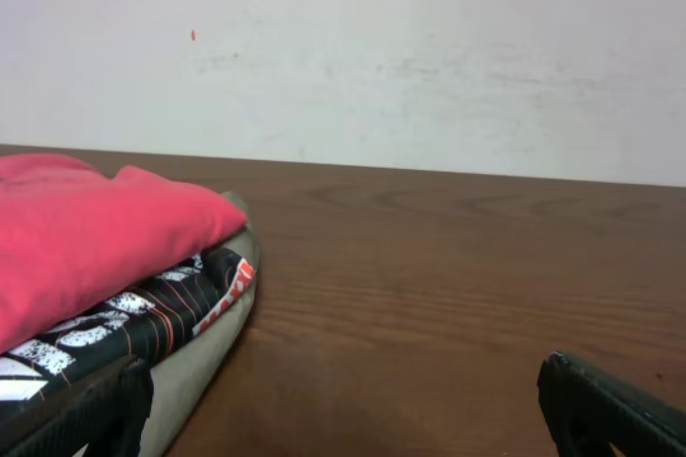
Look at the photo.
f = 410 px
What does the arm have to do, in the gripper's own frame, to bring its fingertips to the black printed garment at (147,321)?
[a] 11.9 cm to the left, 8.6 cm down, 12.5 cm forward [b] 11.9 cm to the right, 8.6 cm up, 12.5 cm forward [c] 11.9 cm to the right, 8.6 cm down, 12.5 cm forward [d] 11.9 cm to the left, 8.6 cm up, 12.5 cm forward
a

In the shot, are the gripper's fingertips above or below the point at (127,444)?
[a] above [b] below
a

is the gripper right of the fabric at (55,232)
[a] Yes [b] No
a

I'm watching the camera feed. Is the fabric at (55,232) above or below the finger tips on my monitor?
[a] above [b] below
a

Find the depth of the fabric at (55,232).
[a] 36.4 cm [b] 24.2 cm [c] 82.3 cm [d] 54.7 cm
b

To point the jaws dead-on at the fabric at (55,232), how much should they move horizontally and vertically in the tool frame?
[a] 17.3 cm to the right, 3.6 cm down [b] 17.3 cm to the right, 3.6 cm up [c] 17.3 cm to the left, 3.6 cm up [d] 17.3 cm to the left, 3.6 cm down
d

